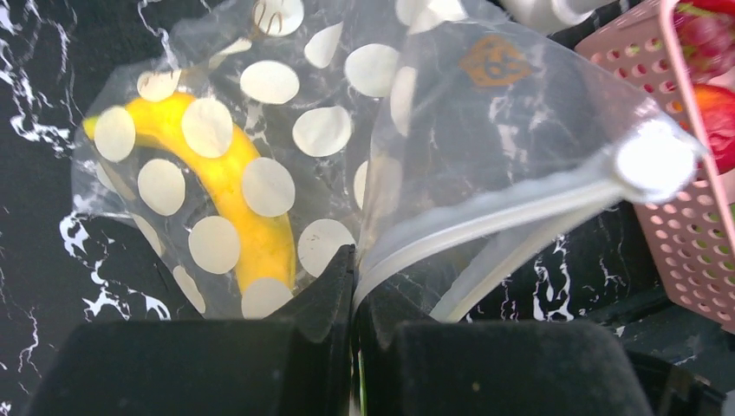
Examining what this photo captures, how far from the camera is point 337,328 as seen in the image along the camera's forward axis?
2.91 inches

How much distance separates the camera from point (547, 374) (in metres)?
0.031

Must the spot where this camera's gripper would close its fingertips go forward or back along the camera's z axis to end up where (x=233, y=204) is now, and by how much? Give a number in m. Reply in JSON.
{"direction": "forward", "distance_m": 0.069}

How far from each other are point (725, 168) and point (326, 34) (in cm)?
30.2

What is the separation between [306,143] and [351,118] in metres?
0.032

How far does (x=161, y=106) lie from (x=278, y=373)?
0.236m

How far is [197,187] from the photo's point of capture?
0.730ft

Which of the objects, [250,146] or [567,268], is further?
[567,268]

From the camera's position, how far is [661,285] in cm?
36.1

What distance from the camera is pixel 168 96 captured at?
0.744 feet

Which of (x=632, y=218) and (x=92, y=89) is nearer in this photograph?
(x=92, y=89)

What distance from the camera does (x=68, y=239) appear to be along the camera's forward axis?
9.80 inches

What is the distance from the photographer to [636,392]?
0.030m

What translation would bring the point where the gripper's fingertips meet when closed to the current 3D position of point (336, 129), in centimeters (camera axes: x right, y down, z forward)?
(-1.3, -6.9, 8.7)

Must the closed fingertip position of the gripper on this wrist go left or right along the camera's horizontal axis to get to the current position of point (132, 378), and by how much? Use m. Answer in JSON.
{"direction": "left", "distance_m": 0.016}

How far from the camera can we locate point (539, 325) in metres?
0.033

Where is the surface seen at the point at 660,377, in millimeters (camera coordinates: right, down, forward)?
(186, 102, 229)

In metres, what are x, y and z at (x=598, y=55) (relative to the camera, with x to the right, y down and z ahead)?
(0.178, -0.118, 0.278)

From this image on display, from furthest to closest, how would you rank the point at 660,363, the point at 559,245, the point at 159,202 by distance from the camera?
the point at 559,245 → the point at 660,363 → the point at 159,202

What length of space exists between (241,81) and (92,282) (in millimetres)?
174

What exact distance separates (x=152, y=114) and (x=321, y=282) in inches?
7.14

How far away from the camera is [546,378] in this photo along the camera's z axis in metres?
0.030

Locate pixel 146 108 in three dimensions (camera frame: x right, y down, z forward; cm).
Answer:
(-13.0, -6.2, 22.4)

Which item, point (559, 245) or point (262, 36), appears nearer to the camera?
point (262, 36)

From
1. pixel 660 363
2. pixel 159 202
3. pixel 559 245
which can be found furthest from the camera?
pixel 559 245

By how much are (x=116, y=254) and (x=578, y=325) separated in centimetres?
29.3

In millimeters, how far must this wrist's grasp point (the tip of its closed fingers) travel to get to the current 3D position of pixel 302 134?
115
